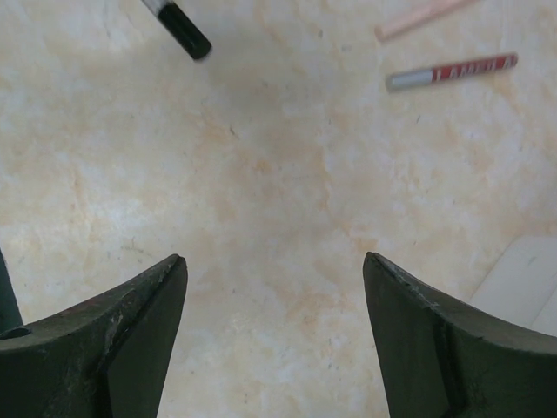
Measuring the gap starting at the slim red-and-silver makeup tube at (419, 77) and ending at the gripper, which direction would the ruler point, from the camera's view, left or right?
left
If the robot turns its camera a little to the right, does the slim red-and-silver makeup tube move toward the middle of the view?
yes
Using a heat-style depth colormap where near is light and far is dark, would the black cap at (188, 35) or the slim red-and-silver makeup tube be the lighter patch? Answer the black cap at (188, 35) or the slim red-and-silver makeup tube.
the black cap
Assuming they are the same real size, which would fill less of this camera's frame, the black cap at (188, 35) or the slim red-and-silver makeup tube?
the slim red-and-silver makeup tube
